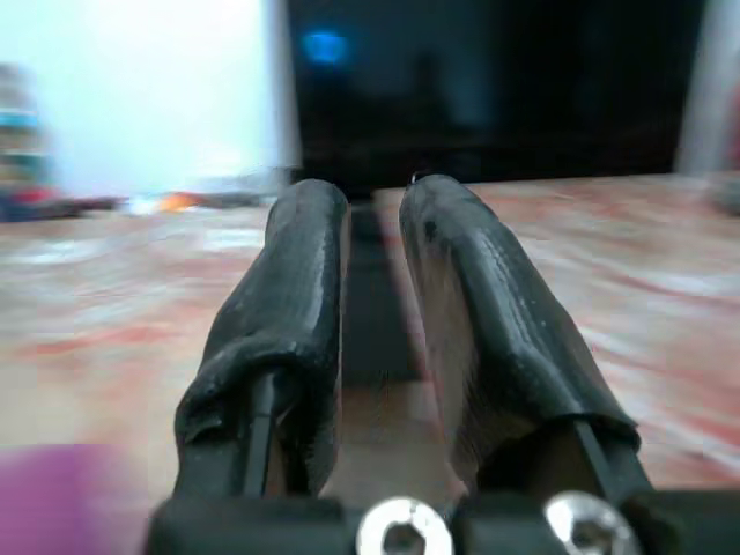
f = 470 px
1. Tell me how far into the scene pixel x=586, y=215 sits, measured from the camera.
Roughly 878 mm
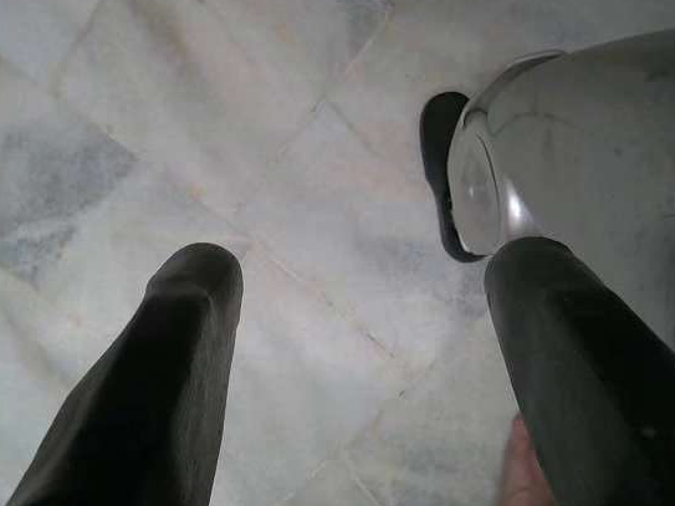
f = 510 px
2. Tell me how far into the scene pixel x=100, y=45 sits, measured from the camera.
Roughly 568 mm
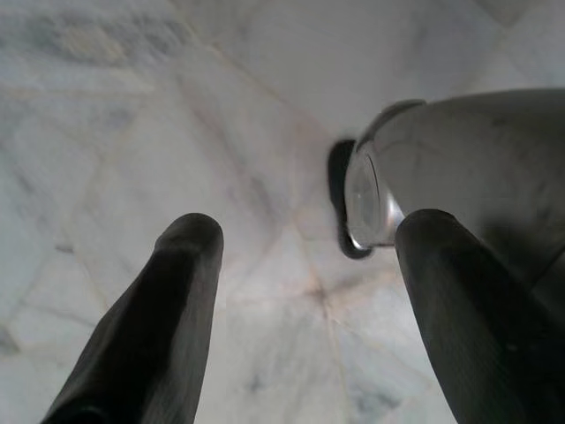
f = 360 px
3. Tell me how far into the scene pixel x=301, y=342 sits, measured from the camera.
Roughly 627 mm
